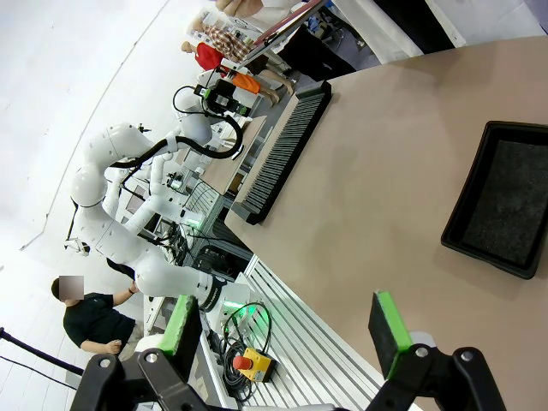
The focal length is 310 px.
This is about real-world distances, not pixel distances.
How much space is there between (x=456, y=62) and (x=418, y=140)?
192mm

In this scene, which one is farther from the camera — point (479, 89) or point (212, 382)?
point (212, 382)

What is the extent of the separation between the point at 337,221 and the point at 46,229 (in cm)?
562.2

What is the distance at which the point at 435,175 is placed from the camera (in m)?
0.43

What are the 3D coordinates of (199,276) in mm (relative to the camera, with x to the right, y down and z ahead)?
(-248, 212, 969)

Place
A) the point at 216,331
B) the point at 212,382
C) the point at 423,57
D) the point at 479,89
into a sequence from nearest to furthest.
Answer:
the point at 479,89, the point at 423,57, the point at 212,382, the point at 216,331

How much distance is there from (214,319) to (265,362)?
295mm

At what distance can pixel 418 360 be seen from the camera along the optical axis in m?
0.08

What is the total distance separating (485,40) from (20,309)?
13.585ft

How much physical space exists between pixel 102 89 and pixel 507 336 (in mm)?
5434

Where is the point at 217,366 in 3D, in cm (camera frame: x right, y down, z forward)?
(-19.9, 53.2, 96.4)

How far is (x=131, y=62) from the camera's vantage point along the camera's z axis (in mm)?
4245

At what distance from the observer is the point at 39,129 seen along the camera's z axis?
396.3 cm

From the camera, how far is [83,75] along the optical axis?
4.02m

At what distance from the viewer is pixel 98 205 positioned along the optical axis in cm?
73.2

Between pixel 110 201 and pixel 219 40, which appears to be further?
pixel 219 40

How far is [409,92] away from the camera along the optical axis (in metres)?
0.57

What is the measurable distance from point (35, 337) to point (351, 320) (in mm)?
3446

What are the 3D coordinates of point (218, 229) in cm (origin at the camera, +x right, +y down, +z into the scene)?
(-40.5, 12.3, 217.9)

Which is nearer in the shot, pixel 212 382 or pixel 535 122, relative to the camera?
pixel 535 122

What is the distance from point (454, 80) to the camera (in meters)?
0.47

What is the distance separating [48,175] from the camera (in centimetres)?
421.0

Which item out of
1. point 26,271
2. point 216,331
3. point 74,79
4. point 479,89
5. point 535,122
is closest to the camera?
point 535,122
